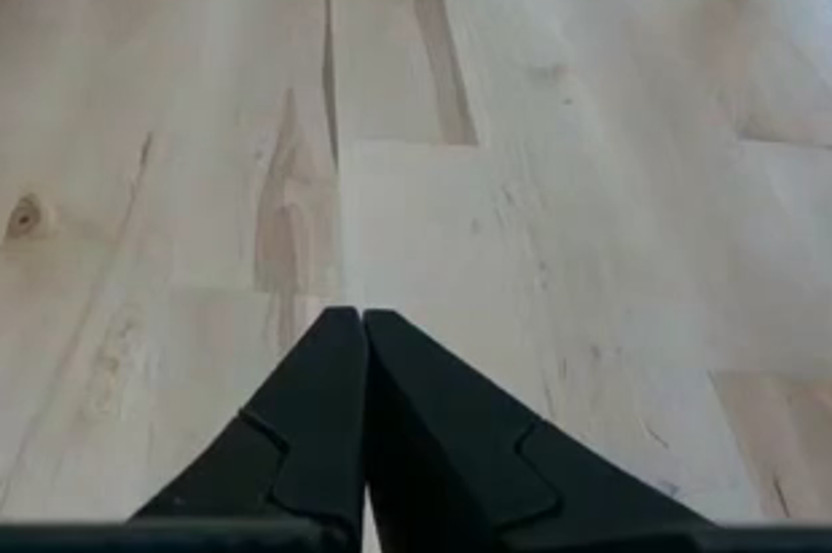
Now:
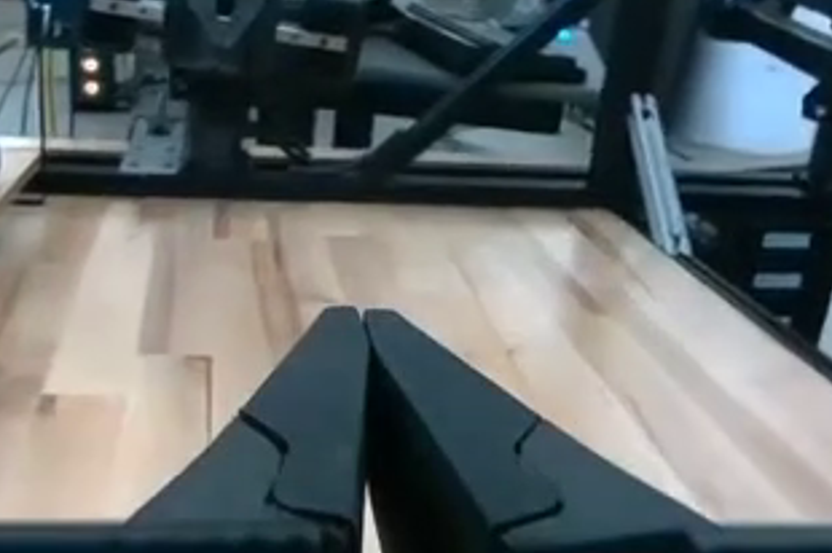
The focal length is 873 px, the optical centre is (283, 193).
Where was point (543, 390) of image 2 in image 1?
out of view
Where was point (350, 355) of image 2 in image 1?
on the gripper
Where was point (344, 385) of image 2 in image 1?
on the gripper
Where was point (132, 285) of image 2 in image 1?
out of view
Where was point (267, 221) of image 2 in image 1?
out of view
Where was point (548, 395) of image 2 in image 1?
out of view
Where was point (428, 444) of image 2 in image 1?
on the gripper
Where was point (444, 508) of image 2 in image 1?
on the gripper
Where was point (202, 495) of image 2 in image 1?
on the gripper
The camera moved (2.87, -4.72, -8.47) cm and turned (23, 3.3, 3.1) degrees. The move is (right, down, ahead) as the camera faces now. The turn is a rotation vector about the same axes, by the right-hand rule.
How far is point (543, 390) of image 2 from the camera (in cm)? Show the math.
Same point in image 1: out of view, so can't triangulate
Estimated depth ≈ 40.2 cm
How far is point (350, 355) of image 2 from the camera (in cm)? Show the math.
Same point in image 1: it moves with the camera, so can't triangulate
Estimated depth ≈ 9.0 cm
